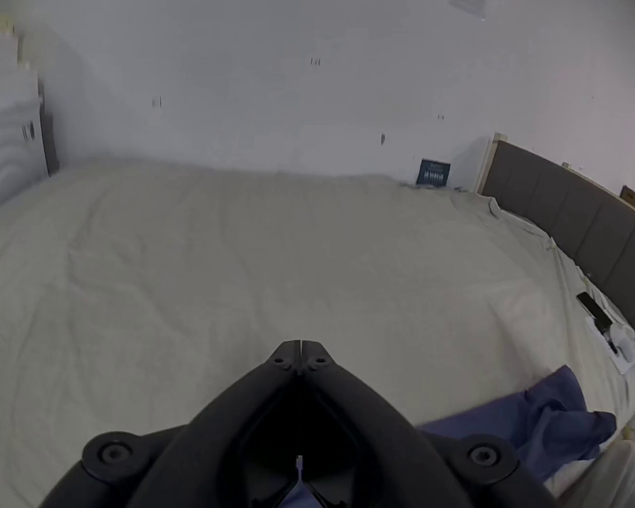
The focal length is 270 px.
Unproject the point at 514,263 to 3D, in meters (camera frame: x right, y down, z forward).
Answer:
(0.575, 0.042, 0.657)

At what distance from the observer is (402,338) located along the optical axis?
41.9 centimetres

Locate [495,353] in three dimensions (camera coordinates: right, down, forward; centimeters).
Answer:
(32.6, 18.9, 40.8)

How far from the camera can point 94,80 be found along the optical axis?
28.32 inches

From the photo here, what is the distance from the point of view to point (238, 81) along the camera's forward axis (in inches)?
34.34

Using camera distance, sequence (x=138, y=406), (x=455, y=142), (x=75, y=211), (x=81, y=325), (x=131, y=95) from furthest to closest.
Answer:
(x=455, y=142)
(x=131, y=95)
(x=75, y=211)
(x=81, y=325)
(x=138, y=406)

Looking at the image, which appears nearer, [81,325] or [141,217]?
[81,325]

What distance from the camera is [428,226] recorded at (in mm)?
776

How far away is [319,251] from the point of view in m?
0.583

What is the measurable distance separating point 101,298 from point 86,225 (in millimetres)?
279

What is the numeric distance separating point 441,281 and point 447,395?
277 millimetres

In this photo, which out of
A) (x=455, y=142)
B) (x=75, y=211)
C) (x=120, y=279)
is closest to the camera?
(x=120, y=279)

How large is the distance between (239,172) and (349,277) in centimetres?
64.2

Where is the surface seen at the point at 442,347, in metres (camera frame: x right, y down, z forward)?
(0.210, 0.161, 0.412)

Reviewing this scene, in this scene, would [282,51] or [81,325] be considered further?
[282,51]

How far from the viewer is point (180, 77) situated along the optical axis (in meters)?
0.816

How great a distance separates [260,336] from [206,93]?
0.966 metres

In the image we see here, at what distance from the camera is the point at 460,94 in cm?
100.0

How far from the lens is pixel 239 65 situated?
83.4 cm

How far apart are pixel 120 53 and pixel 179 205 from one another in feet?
2.669

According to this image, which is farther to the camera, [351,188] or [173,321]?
[351,188]

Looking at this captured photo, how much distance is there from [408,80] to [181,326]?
46.91 inches

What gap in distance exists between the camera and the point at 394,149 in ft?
3.682
